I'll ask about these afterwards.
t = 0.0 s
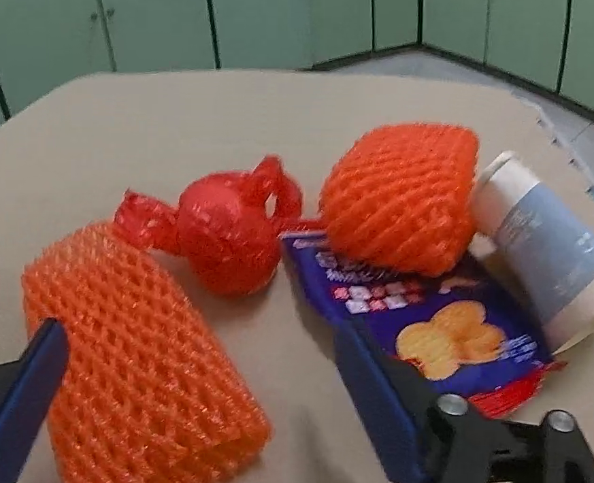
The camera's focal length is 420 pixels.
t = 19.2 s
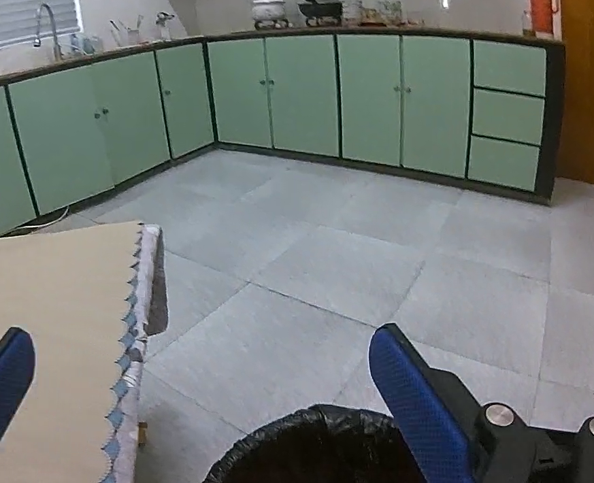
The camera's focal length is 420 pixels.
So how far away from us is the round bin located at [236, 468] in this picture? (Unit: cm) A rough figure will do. 50
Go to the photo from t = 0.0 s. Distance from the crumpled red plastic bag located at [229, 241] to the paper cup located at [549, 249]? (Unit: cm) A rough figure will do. 13
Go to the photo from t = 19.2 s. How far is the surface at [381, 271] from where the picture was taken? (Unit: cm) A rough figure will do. 146
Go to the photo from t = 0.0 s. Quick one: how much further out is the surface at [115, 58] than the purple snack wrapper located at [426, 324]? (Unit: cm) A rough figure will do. 118
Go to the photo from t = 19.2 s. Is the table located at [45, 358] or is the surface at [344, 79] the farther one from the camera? surface at [344, 79]
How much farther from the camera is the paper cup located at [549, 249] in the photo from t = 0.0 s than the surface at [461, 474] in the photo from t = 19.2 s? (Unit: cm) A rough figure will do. 6
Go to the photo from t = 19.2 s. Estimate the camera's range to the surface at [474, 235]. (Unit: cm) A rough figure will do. 165
